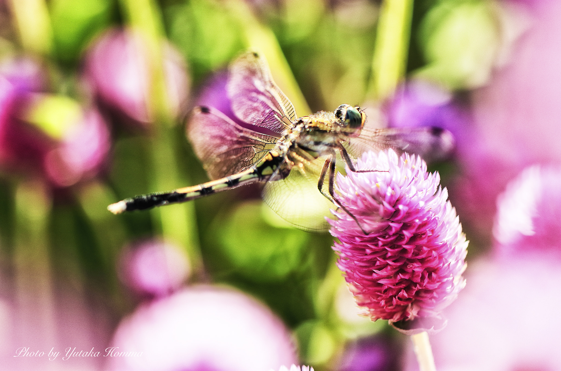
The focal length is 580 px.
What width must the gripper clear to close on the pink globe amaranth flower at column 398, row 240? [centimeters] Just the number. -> 2.0
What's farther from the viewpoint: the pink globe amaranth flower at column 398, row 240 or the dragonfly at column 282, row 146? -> dragonfly
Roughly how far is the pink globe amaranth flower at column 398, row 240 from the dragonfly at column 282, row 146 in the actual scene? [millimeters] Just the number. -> 37
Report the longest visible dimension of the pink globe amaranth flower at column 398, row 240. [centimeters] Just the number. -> 2.8
